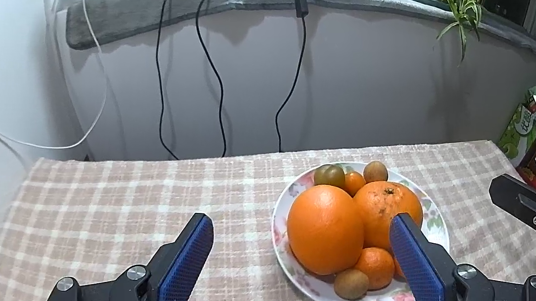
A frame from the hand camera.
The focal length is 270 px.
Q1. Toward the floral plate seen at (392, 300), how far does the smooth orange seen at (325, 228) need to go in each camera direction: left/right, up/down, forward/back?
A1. 0.058 meters to the right; 0.068 meters down; 0.005 meters back

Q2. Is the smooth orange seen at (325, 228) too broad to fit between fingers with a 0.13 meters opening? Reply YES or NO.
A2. NO

